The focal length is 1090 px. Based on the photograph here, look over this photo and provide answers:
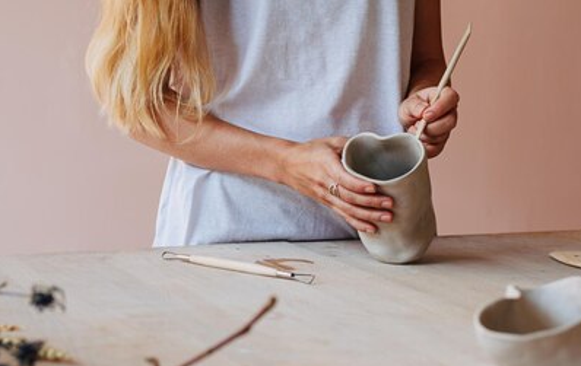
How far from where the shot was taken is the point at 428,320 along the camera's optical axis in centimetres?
102

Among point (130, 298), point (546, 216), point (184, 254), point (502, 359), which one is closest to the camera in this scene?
point (502, 359)

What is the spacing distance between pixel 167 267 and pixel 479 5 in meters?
2.33

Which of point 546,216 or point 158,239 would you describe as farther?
point 546,216

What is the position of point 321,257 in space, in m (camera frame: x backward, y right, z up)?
(-1.36, 0.04, -0.09)

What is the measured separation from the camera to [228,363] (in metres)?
0.86

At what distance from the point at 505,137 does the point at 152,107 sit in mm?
2117

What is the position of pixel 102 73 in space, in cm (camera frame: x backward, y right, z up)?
(-153, -26, 15)

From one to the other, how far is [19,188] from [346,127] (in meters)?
1.43

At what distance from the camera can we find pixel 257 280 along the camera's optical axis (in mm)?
1190

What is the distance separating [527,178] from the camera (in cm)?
352

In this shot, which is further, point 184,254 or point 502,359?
point 184,254

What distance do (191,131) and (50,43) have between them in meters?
1.38

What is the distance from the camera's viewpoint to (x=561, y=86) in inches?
139

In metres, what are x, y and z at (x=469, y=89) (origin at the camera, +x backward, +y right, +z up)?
(-3.40, 0.56, 0.29)

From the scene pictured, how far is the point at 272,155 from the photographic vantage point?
1483 millimetres

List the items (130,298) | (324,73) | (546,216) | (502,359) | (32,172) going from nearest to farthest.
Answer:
(502,359) < (130,298) < (324,73) < (32,172) < (546,216)

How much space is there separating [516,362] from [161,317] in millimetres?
360

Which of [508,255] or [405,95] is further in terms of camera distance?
[405,95]

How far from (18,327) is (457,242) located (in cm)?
71

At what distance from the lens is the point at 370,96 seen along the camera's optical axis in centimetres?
165

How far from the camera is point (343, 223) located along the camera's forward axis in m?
1.61

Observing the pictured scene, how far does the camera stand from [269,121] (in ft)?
5.31
